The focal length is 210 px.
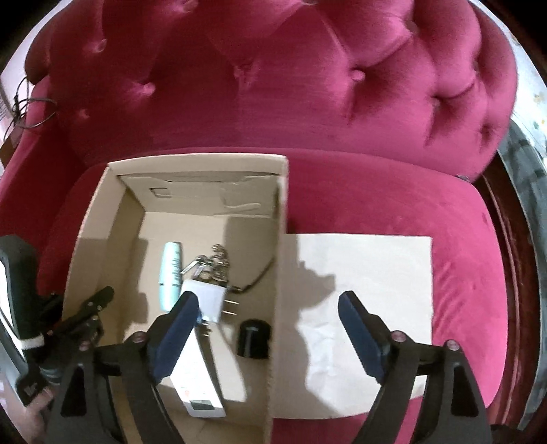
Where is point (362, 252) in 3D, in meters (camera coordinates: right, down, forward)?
(0.124, 0.022, 0.266)

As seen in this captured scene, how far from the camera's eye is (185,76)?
0.243 metres

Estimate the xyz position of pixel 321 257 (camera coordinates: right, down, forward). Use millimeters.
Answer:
(66, 27, 265)

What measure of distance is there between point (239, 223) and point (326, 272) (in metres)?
0.132

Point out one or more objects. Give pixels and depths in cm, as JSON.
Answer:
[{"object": "cap", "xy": [255, 338], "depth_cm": 19.5}, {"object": "box", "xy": [103, 212], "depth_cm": 18.7}, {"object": "remote", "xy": [202, 376], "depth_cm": 17.5}, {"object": "tube", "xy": [171, 273], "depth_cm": 23.2}]

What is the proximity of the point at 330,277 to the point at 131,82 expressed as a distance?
18.18 inches

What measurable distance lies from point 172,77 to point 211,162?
219mm

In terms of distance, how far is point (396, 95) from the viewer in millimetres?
248

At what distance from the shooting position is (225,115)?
308 mm

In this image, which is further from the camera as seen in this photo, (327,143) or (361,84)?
(327,143)

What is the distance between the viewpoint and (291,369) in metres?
0.213

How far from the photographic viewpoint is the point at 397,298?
0.241m

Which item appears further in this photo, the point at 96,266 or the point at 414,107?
the point at 414,107

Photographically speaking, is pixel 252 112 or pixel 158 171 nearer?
pixel 158 171

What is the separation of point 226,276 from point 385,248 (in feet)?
0.720

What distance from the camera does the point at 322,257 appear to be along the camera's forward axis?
0.869ft

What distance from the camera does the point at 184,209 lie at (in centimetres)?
27.9

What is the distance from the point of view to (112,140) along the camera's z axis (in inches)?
12.72
